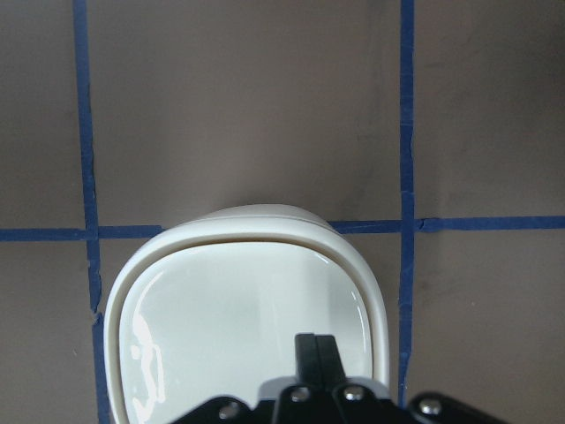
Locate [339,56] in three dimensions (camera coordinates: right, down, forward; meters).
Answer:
(0.037, -0.110, 0.295)

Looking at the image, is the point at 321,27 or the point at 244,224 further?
the point at 321,27

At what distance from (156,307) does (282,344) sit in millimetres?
59

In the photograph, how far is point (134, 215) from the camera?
30.9 centimetres

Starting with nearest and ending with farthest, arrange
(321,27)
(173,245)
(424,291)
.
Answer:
(173,245)
(321,27)
(424,291)

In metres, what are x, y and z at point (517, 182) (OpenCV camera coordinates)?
(0.172, -0.020, 0.304)

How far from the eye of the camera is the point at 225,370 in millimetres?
188

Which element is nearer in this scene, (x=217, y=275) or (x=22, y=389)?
(x=217, y=275)

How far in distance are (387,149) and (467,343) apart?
0.164m

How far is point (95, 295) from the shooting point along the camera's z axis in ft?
1.040

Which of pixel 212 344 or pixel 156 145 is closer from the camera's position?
pixel 212 344

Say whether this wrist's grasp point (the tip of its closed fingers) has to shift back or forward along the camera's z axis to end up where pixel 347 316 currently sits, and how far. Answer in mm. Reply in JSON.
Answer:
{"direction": "forward", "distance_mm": 23}

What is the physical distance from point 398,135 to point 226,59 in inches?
5.42

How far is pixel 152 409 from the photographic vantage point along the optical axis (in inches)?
7.44

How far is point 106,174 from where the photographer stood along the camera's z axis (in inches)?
12.04

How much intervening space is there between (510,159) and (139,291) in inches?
10.68

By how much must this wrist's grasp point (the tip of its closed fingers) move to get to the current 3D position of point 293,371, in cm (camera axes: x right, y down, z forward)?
(-0.8, 1.5, 3.0)

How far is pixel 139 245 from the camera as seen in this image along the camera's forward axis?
0.312 m

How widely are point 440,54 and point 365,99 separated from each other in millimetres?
62

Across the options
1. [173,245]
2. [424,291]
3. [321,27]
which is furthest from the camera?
[424,291]

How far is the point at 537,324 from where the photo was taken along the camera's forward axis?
12.44 inches

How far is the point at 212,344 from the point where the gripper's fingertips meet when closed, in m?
0.052

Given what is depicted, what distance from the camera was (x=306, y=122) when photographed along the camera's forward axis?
0.987ft

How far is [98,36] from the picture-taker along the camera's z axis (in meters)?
0.295

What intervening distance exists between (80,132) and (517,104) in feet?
1.059

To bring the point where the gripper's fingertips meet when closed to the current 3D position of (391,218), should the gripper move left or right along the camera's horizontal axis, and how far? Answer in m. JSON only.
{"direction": "right", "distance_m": 0.067}

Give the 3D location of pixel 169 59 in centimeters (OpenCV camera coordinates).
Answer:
(-8.6, -10.9, 29.6)
